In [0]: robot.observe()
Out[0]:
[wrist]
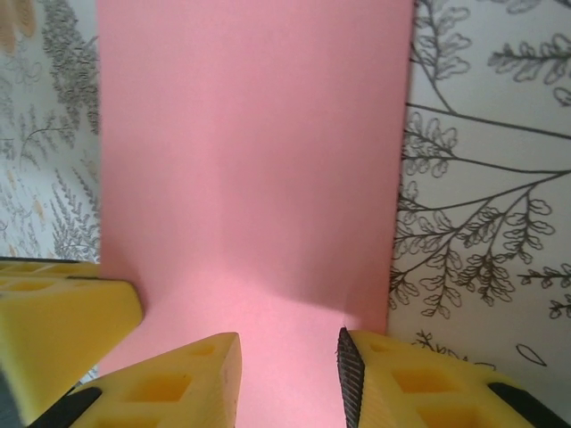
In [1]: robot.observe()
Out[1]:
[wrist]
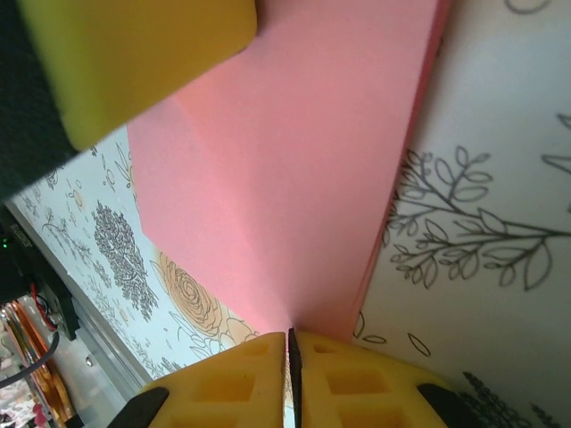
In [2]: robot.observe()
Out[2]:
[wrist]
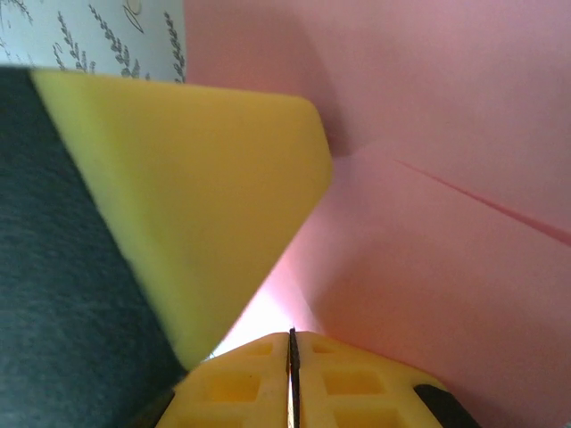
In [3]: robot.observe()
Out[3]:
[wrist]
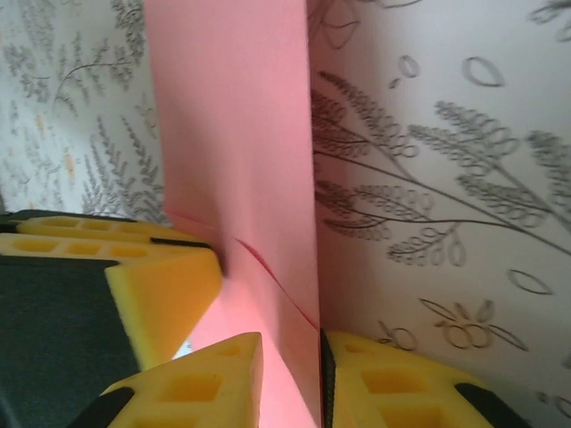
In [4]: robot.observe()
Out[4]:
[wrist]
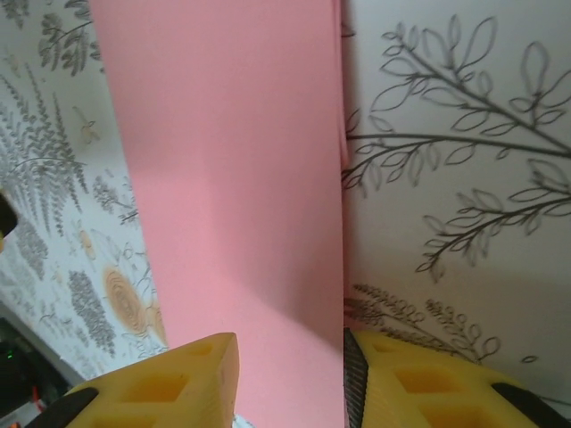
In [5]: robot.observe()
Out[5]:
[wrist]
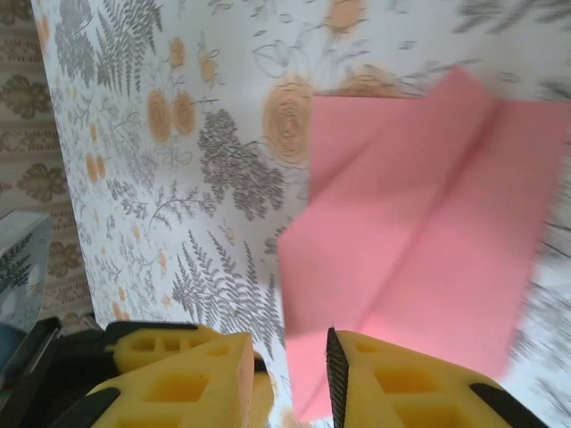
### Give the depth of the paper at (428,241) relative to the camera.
about 132 millimetres

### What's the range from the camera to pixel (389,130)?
about 130 millimetres

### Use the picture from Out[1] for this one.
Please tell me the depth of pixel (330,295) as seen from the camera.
about 76 millimetres

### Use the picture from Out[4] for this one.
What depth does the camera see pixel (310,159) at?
about 87 millimetres

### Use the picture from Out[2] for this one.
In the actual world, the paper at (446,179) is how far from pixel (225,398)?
about 57 millimetres

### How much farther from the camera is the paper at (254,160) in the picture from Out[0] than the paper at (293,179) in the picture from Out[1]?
32 millimetres

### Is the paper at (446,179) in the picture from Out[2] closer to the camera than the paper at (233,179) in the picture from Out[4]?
yep

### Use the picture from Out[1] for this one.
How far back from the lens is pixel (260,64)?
about 67 millimetres

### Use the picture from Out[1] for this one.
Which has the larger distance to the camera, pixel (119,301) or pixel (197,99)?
pixel (119,301)

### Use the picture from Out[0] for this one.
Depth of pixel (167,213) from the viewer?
about 134 millimetres

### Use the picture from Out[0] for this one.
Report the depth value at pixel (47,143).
about 215 millimetres

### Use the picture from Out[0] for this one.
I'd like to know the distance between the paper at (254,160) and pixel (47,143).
about 181 millimetres

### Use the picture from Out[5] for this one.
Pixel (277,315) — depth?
about 212 millimetres

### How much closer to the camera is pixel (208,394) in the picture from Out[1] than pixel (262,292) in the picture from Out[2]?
39 millimetres

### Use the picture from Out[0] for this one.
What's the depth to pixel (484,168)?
about 66 millimetres

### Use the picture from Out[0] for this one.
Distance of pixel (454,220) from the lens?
about 73 millimetres

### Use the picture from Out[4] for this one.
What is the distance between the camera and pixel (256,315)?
about 119 millimetres

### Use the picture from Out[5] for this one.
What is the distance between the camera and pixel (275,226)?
about 196 millimetres

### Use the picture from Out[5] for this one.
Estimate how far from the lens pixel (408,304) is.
about 144 millimetres

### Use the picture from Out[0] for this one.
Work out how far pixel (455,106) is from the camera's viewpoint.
about 66 millimetres

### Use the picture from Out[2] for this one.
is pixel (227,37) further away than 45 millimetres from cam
yep

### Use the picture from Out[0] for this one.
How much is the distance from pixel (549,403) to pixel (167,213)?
about 125 millimetres

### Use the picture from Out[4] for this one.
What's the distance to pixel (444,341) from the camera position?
about 81 millimetres

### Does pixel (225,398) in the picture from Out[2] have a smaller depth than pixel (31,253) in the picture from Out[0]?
yep

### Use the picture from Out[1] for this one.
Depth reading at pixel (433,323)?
about 63 millimetres

